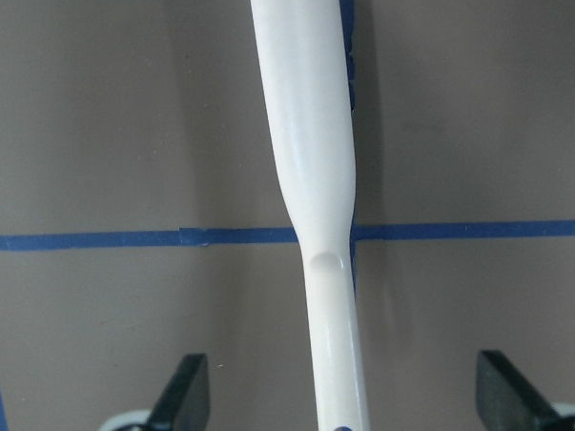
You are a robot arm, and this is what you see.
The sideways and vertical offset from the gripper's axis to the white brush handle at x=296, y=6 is 1.7 cm left and 14.1 cm up.
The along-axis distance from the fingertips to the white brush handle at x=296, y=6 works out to 4.5 cm.
